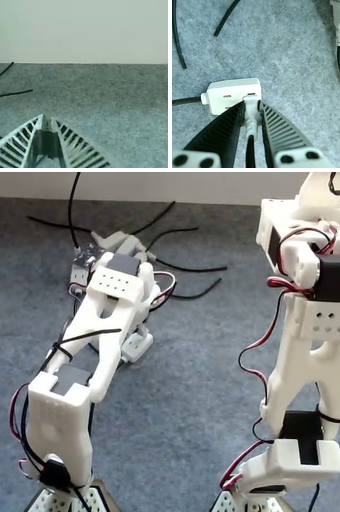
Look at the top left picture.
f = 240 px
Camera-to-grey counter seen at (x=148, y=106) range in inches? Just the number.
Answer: 17.2
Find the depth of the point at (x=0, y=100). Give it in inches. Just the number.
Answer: 16.5
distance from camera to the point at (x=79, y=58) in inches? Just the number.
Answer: 18.5
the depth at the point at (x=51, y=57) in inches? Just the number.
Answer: 18.2
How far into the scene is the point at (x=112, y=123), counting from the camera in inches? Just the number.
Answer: 16.2
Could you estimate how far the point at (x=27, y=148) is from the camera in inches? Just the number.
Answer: 4.1
